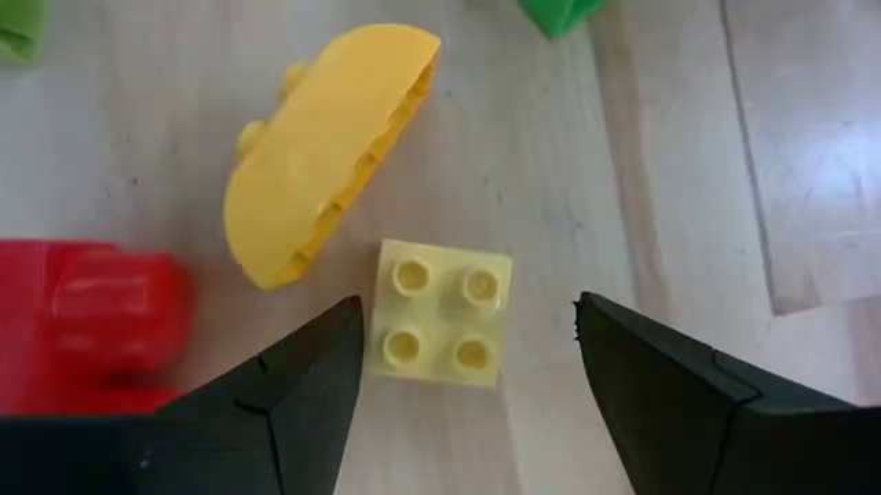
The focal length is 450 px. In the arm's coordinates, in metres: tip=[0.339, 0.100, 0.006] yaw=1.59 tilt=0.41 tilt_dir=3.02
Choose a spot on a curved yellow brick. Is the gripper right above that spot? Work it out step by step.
Curved yellow brick: pixel (313, 153)
Where the gripper would land: (483, 320)
Error right in the picture ~ -0.037 m
Error up in the picture ~ 0.037 m
Picture right, in the arm's axes = (cos(yaw), sin(yaw)) = (cos(1.59), sin(1.59)) = (-0.019, 1.000)
Picture up, in the arm's axes = (-sin(yaw), cos(yaw)) = (-1.000, -0.019)
Move = error right * picture right + error up * picture up = -0.037 * (-0.019, 1.000) + 0.037 * (-1.000, -0.019) = (-0.036, -0.038) m
New position = tip + move = (0.339, 0.100) + (-0.036, -0.038) = (0.303, 0.062) m
Distance to move = sqrt((-0.036)**2 + (-0.038)**2) = 0.052 m
Lined up (within 0.02 m)? 0.052 >= 0.02, so no
